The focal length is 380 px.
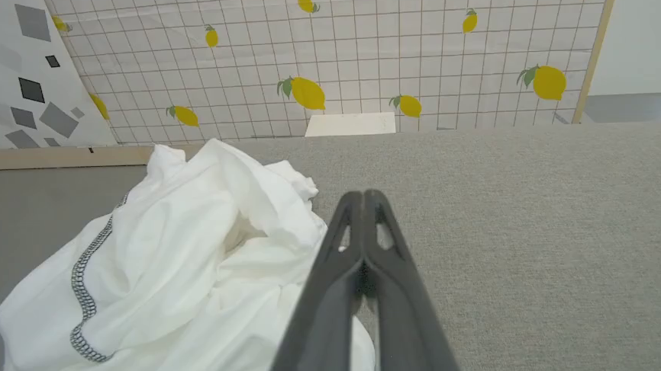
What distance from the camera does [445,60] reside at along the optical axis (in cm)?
84.8

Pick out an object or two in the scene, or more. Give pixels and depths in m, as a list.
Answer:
- garment [166,296]: 0.198 m

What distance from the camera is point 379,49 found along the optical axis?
0.85 m

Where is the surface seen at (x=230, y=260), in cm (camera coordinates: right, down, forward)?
(-5.8, 4.3, 22.0)

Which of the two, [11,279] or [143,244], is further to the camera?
[11,279]

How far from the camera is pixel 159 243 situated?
0.21 m

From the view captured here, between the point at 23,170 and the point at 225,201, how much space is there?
1.33 m

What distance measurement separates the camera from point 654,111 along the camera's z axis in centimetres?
104.3

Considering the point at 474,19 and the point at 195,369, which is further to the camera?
the point at 474,19

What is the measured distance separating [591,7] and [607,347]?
81.5 centimetres

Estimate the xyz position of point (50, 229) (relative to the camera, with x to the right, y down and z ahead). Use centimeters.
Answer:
(-70.6, 11.1, 96.3)

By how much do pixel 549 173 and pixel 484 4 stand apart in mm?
581

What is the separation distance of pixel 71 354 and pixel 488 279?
24.9 centimetres

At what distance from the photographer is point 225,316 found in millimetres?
193

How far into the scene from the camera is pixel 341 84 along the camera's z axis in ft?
2.99

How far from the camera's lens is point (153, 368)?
190mm

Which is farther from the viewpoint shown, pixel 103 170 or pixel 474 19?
pixel 103 170

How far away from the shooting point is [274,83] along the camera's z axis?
925mm
